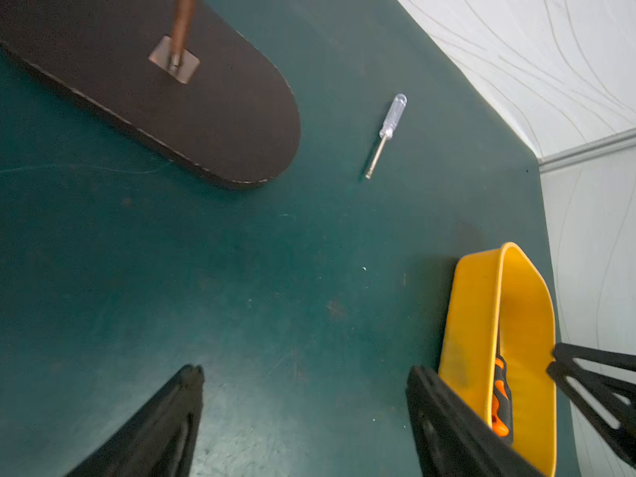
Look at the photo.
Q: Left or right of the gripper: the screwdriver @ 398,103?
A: right
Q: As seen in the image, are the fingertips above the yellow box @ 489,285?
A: no
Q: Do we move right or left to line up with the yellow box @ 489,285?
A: right
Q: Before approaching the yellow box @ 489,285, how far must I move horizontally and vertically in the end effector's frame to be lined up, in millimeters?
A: right 216 mm, down 107 mm
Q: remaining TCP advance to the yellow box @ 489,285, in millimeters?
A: about 192 mm
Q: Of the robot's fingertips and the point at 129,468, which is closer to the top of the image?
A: the robot's fingertips
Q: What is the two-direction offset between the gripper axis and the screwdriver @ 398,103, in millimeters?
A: right 121 mm, up 71 mm
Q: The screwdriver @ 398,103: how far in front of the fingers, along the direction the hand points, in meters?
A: about 0.319 m
